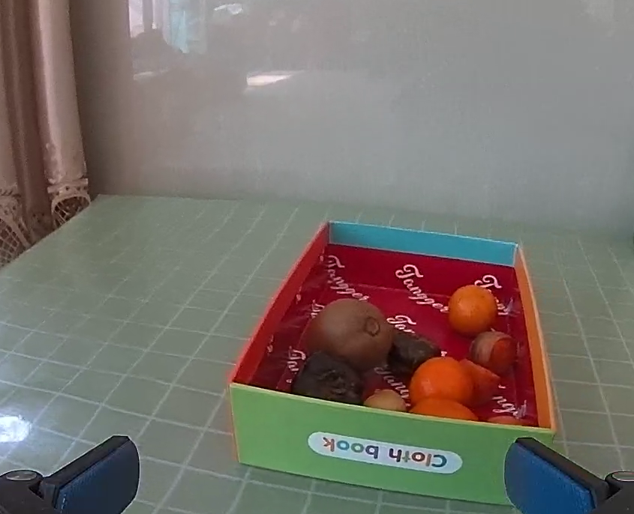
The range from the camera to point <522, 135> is 61.1 cm.
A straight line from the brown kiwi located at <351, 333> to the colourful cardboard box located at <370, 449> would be 8.5 cm long.
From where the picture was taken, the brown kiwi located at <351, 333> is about 33.0 cm away.
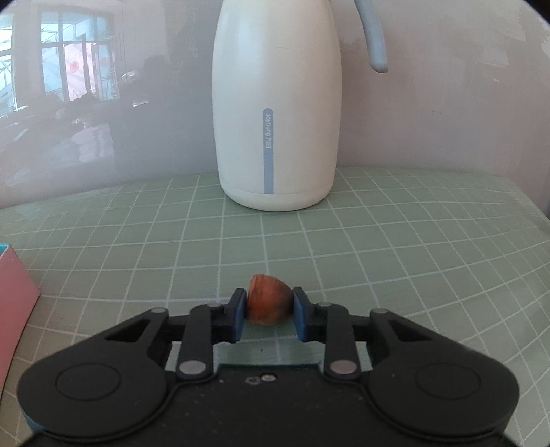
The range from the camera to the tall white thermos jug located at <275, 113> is 19.2 cm.
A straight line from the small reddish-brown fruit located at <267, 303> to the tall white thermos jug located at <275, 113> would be 14.9 cm long.
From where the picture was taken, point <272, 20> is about 15.2 cm away.
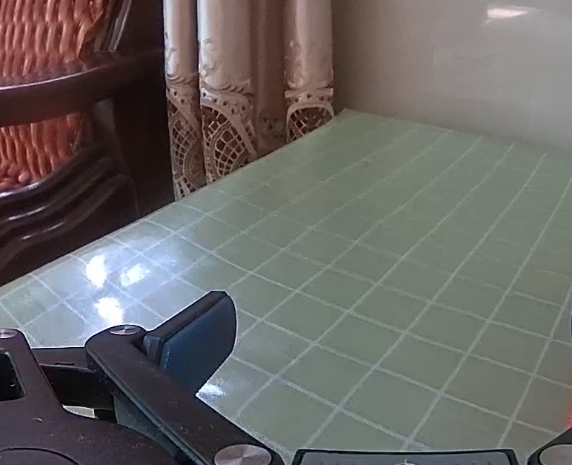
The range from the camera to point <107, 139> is 72.6 cm.
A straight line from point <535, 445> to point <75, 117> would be 69.8 cm long.
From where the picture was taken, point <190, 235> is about 38.6 cm away.
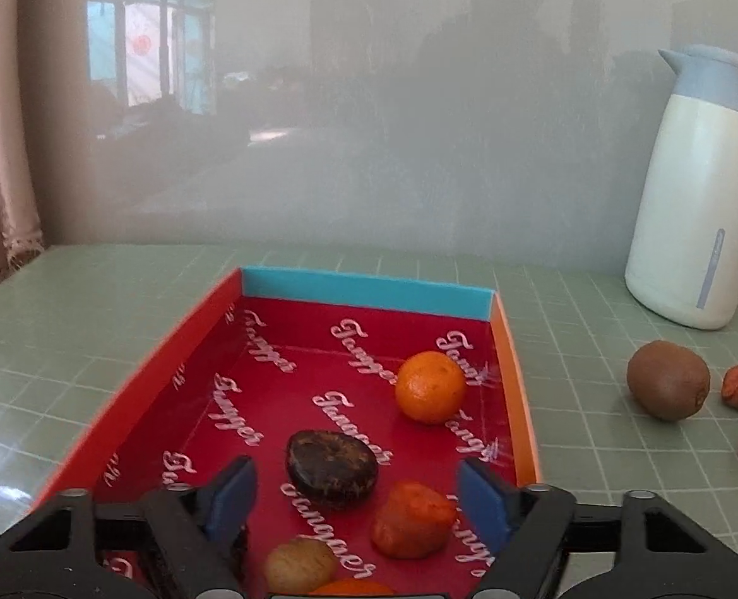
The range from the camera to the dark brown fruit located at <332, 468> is 18.2 cm.
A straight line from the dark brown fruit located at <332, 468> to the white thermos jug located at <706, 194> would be 37.3 cm long.
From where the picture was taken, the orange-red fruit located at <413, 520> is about 16.6 cm away.
